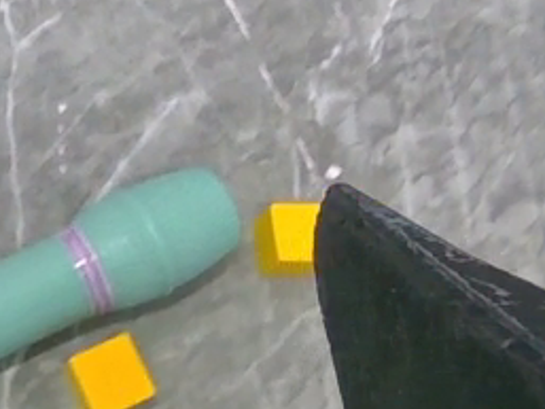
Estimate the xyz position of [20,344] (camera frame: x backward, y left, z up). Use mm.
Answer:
(-340, 94, -53)

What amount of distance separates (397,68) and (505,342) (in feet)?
1.28

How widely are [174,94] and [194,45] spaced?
29 millimetres

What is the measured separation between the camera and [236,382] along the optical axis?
38.9 cm

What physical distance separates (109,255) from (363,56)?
7.32 inches

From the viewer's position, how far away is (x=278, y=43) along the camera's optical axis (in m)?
0.45

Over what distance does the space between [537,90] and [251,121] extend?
15.6 cm

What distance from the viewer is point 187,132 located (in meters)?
0.42

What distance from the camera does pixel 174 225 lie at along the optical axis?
1.168 ft

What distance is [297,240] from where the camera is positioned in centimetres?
39.2

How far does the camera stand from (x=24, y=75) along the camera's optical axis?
402 mm

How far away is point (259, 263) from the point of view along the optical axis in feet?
1.34

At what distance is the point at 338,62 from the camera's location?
0.46 metres

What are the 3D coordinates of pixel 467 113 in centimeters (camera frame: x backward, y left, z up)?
(-47.6, -9.3, 4.6)

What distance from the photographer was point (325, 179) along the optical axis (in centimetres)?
43.6

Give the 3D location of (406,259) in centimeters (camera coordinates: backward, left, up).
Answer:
(-11.5, -1.5, -0.6)

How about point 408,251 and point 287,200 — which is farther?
point 287,200

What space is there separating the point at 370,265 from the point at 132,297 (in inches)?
9.43
